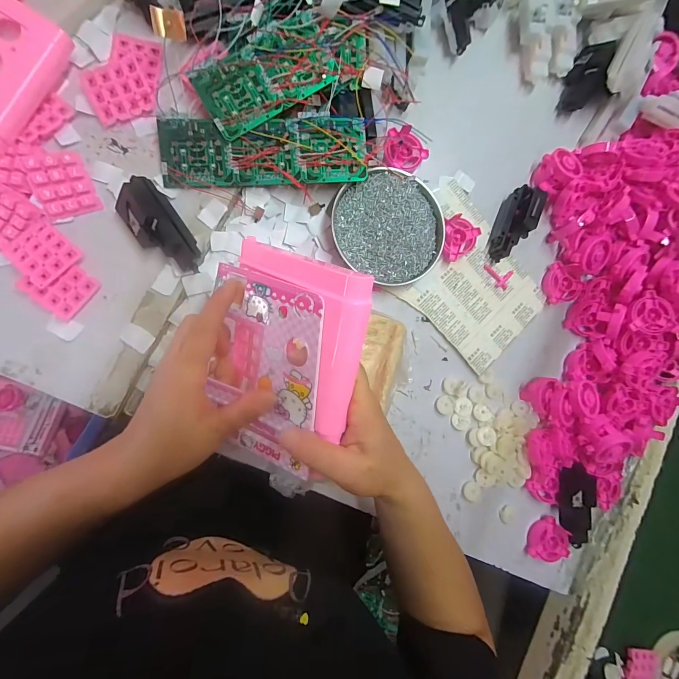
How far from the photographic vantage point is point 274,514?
41.7 centimetres

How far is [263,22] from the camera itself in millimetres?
343

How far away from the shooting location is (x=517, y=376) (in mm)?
445

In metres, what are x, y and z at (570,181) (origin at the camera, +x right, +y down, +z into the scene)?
(0.293, -0.200, 0.426)

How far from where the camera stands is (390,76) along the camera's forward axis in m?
0.397

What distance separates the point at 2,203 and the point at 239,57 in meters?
0.272

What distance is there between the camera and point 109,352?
13.47 inches

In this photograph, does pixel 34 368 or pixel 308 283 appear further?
pixel 34 368

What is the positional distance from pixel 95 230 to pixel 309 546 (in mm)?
426

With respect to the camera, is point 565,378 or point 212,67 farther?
point 565,378

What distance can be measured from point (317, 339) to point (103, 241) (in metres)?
0.278

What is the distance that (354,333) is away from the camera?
0.222m

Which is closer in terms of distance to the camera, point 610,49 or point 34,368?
point 34,368

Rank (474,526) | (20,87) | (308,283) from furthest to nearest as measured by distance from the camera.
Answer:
(474,526)
(20,87)
(308,283)

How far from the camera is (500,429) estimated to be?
42.6 cm

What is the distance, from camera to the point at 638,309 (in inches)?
16.69

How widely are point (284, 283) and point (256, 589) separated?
0.214 m

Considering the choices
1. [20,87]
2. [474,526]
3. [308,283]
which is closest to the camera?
[308,283]

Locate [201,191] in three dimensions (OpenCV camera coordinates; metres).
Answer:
(-0.149, -0.160, 0.364)

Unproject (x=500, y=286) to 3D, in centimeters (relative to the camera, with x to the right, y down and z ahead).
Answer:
(21.1, -6.9, 44.1)

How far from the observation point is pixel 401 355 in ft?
1.249

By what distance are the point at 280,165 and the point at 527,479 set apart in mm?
487

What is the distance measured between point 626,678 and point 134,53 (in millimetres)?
955
